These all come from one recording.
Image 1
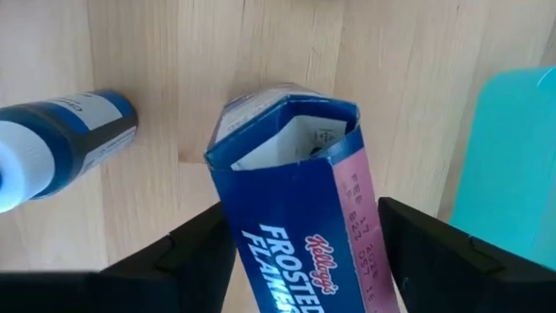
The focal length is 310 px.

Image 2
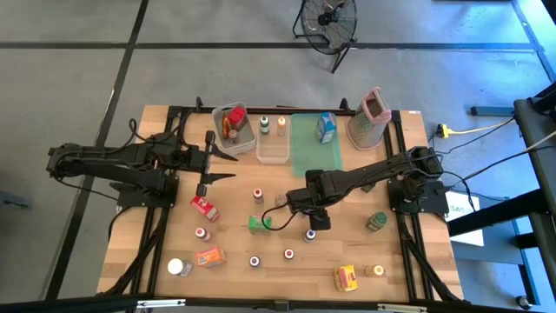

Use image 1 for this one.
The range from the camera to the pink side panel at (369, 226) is 78 millimeters.
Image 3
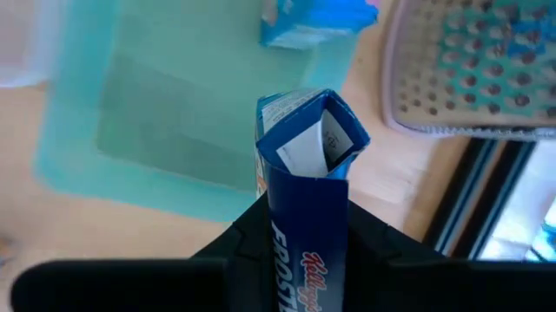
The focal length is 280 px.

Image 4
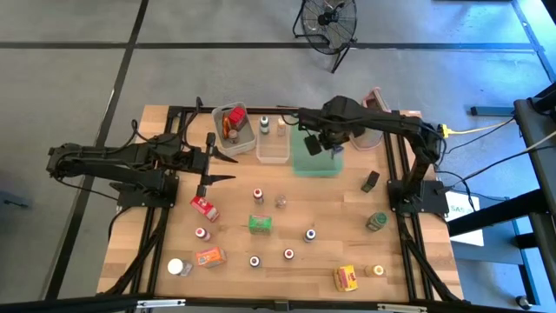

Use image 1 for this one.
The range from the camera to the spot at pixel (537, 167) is 156 millimeters.
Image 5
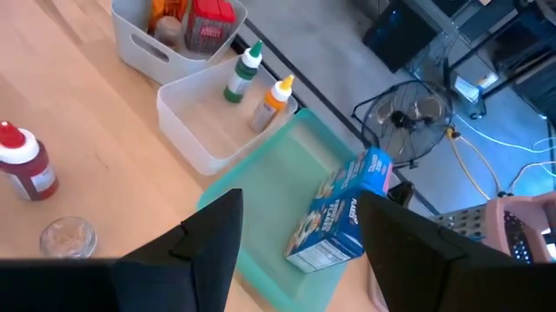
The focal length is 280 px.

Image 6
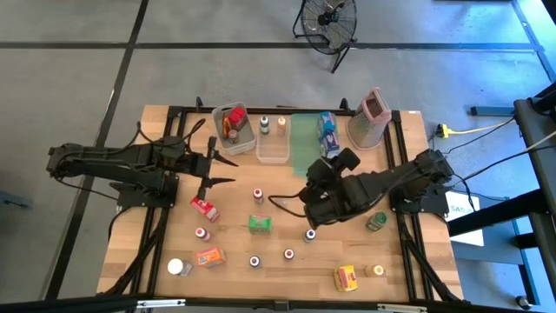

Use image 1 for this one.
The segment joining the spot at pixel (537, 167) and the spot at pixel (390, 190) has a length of 85 millimeters.
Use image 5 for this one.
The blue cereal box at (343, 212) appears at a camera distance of 317 millimeters.
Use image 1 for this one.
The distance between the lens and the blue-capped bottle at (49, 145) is 105 millimeters.
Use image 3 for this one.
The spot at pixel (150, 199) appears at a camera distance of 268 millimeters.
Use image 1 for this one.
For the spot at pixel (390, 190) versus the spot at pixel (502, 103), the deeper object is the spot at pixel (390, 190).
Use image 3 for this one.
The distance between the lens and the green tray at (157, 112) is 253 millimeters.
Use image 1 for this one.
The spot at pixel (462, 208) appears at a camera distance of 215 millimeters.
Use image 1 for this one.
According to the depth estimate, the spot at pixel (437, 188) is 222 millimeters from the camera.
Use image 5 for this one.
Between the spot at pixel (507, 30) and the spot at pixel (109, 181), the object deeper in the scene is the spot at pixel (507, 30).
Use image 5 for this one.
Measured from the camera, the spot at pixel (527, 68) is 2804 millimeters away.
